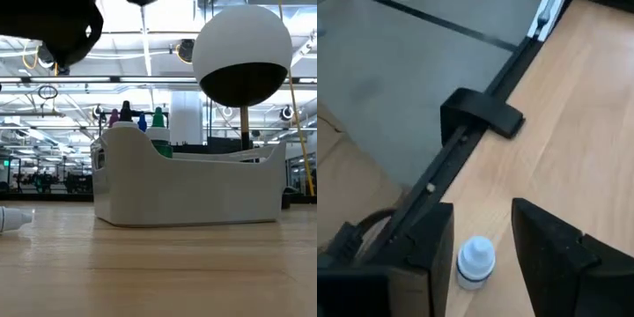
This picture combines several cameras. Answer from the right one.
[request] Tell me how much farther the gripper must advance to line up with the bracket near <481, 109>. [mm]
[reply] About 116mm along the axis.
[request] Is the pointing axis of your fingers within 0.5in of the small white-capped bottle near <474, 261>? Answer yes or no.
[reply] no
